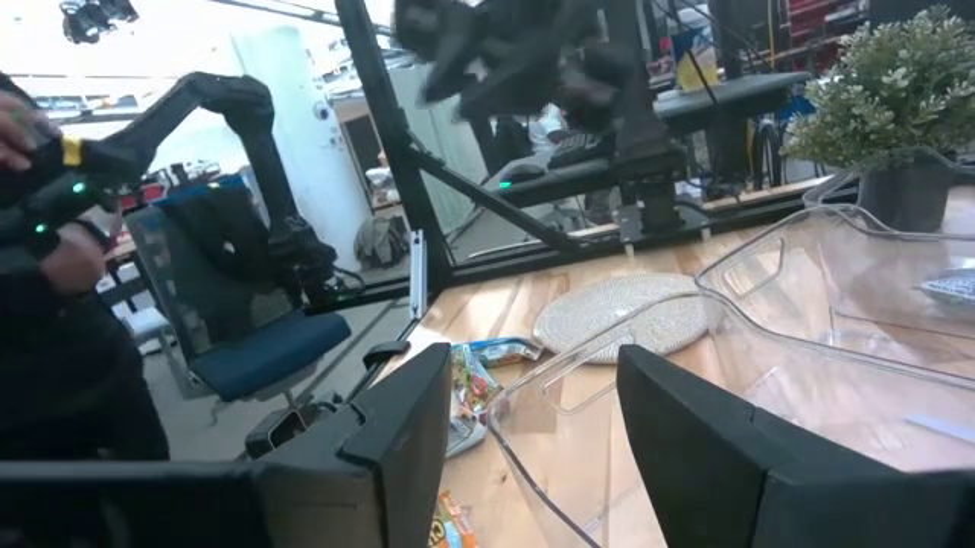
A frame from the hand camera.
The tray at (783, 344) sits 234 mm from the gripper's fingertips.
